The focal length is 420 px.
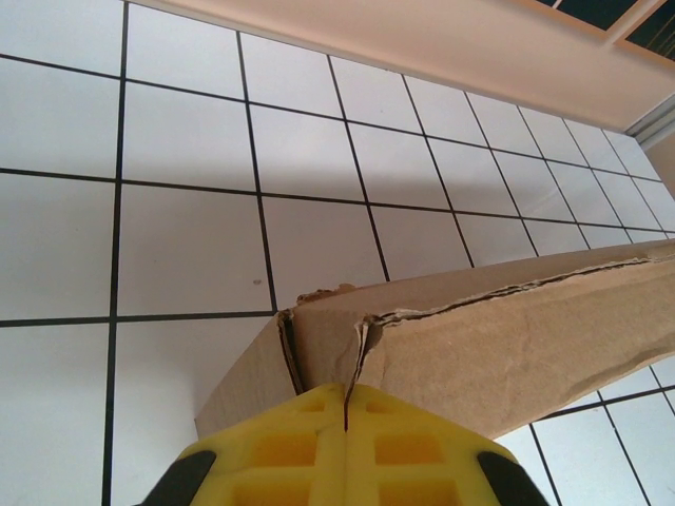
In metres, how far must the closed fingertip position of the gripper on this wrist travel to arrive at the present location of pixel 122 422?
0.180

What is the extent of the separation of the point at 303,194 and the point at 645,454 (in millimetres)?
381

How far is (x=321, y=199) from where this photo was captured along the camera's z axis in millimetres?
355

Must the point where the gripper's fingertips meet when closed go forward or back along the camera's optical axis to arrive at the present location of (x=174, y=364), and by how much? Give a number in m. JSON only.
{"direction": "forward", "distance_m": 0.152}

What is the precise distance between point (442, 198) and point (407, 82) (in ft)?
0.554

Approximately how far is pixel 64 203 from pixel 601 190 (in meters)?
0.631

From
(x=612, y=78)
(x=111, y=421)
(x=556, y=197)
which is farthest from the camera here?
(x=612, y=78)

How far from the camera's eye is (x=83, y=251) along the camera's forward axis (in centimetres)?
25.4

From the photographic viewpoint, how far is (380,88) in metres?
0.469

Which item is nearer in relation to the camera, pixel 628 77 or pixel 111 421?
pixel 111 421

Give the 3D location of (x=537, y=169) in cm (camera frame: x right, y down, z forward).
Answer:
(25.8, -11.0, 53.0)

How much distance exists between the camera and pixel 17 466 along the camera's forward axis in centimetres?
19.6

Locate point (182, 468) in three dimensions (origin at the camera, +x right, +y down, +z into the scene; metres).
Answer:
(-0.022, 0.031, 0.060)

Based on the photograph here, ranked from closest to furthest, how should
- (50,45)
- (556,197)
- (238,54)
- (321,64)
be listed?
(50,45)
(238,54)
(321,64)
(556,197)

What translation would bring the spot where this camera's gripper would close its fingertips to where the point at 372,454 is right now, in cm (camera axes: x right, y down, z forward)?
(0.4, -0.3, -2.9)

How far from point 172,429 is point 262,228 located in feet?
0.493

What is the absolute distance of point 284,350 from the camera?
11.6 cm

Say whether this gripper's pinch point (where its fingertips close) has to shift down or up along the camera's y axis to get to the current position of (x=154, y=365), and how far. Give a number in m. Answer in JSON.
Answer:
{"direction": "down", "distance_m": 0.030}

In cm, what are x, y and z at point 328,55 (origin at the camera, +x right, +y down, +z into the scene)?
(-0.8, -22.1, 46.0)

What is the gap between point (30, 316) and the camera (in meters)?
0.227

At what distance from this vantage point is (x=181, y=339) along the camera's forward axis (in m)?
0.254

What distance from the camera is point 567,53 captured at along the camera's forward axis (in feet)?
1.888

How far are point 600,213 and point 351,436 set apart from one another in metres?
0.595

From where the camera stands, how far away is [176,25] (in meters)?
0.381

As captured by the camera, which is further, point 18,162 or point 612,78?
point 612,78

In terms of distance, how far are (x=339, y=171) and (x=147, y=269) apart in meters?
0.188
